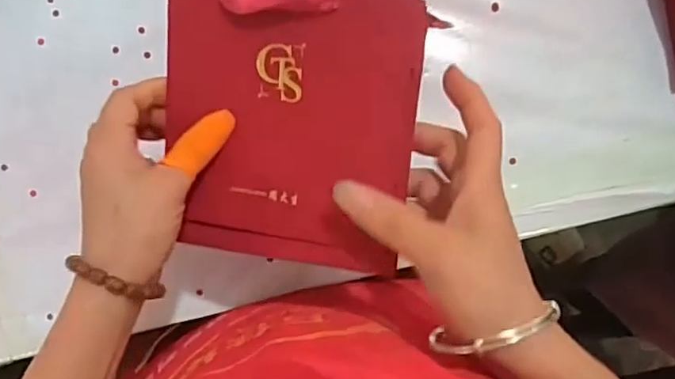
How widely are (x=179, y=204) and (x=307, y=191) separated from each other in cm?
6.8

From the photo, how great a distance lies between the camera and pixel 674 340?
61.6 centimetres

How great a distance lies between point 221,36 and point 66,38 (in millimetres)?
194

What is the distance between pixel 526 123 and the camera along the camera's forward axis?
1.494 feet

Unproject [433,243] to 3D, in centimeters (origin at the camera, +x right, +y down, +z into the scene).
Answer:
(4.1, 2.4, 26.6)

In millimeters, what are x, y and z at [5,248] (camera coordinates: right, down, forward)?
(-261, 46, 447)

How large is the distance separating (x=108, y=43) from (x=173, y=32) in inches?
5.70

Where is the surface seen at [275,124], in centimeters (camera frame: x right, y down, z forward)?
(-3.5, -3.5, 32.0)

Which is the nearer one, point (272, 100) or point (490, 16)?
point (272, 100)

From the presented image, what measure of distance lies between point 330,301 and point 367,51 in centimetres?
16.4

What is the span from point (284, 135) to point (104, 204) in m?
0.100

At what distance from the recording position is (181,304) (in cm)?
44.2

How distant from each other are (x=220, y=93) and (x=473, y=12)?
223 millimetres

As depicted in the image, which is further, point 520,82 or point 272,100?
point 520,82

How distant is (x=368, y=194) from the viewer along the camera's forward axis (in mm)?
276

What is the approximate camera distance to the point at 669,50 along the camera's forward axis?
1.498 ft

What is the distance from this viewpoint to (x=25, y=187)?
0.446m

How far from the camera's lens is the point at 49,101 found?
0.449 meters

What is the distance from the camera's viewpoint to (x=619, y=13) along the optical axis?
1.505 feet

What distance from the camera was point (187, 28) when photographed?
0.329 m

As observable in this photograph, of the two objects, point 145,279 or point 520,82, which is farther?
point 520,82
